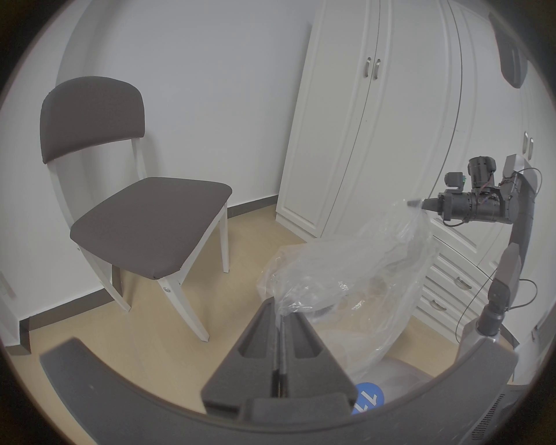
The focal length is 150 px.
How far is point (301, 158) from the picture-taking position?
0.84m

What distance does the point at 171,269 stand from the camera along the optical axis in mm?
196

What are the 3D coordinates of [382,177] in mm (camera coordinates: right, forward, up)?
(470, 573, 203)

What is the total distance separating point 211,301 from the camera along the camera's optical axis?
0.56 metres

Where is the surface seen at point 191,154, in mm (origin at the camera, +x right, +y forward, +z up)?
(-452, 678, 358)

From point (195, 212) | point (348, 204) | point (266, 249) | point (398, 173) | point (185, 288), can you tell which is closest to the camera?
point (195, 212)

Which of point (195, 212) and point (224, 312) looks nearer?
point (195, 212)

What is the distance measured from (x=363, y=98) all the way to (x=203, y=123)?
78.5 cm

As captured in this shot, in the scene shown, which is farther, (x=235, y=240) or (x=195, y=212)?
(x=235, y=240)

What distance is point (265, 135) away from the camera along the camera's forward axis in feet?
3.10

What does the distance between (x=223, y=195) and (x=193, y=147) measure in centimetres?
48.4

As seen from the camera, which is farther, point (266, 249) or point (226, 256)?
point (266, 249)

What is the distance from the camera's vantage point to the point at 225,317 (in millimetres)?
515

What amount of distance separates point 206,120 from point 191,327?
0.89m

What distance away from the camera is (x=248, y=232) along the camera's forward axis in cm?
100.3

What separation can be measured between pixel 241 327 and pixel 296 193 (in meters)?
0.79

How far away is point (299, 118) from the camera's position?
75.4 centimetres

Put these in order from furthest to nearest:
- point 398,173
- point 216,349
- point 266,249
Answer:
point 266,249
point 398,173
point 216,349

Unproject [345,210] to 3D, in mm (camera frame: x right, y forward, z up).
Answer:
(360, 750, 65)

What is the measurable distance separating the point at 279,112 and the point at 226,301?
118.3 cm

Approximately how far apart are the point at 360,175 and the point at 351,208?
0.561 ft

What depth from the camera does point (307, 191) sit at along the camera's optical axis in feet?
2.90

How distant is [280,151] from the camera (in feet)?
3.69
